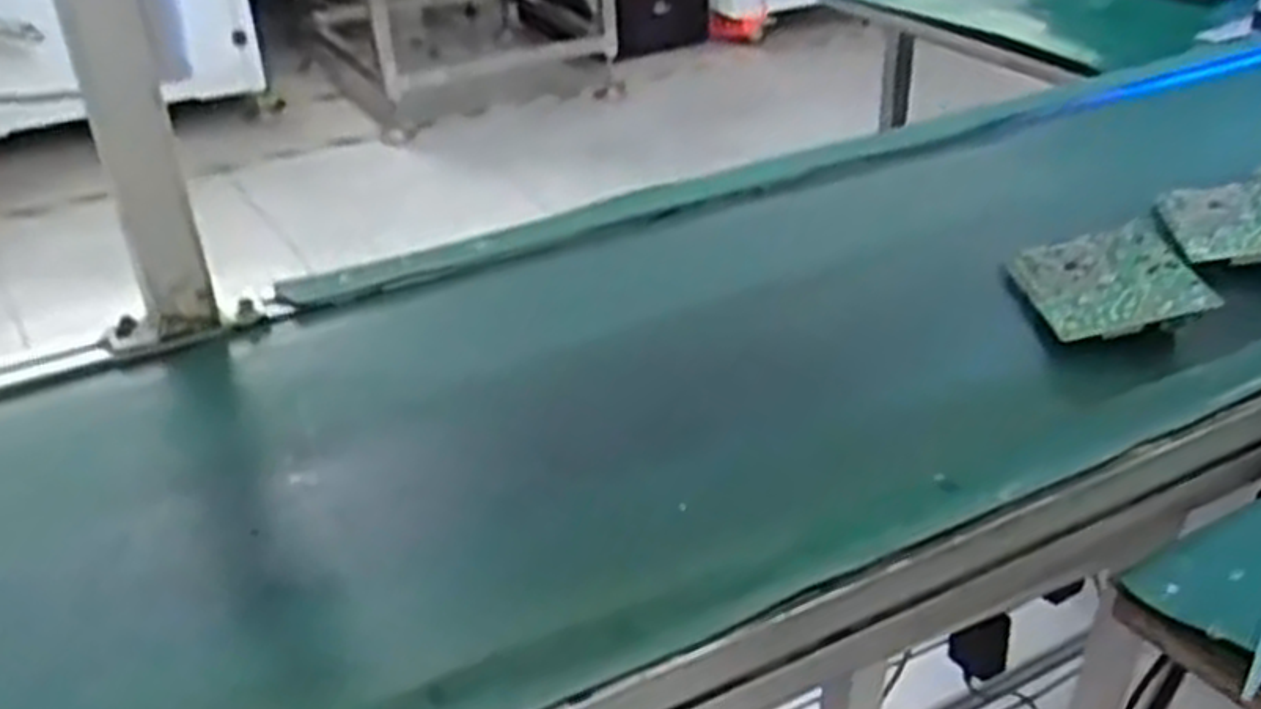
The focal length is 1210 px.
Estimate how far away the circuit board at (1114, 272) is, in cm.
80.9
